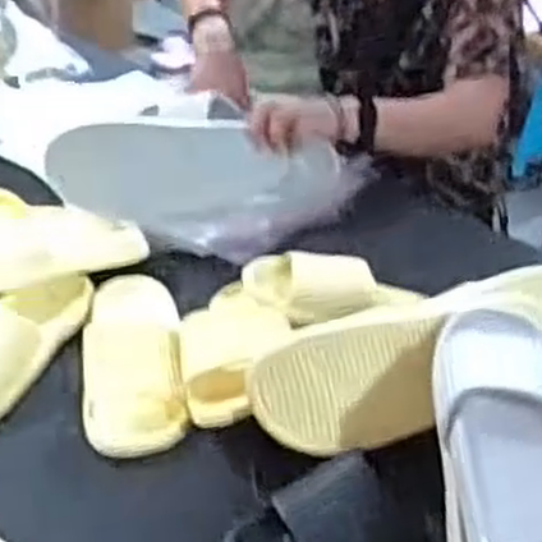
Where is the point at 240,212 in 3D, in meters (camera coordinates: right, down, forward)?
(-0.035, -0.068, 1.190)

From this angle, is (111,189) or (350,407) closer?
(350,407)

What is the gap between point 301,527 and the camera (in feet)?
2.53

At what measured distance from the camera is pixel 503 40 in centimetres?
134.1

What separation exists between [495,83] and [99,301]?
2.102ft

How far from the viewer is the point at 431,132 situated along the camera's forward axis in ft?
4.51

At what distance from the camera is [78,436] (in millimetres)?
934

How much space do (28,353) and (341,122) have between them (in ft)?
1.70

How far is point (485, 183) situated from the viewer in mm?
1591

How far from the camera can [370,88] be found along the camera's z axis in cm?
152.5

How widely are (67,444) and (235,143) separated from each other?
0.45 meters

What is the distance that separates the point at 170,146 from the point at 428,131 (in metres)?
0.38

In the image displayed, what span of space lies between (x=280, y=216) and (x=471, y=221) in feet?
1.70

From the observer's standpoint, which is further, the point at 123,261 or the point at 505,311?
the point at 123,261

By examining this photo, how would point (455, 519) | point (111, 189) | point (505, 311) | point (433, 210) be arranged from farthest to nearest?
point (433, 210) → point (111, 189) → point (505, 311) → point (455, 519)

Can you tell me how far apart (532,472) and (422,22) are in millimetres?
910

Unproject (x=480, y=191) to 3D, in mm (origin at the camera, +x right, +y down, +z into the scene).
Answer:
(339, -130, 1597)

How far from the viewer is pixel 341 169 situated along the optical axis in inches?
49.12

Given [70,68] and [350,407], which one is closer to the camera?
[350,407]

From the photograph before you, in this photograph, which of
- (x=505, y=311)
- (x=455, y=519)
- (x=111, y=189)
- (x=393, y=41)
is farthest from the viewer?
(x=393, y=41)

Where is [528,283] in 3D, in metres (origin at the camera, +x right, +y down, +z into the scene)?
(0.238, 0.011, 0.901)

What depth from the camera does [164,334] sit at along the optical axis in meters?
0.94

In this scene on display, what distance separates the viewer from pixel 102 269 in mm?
1070
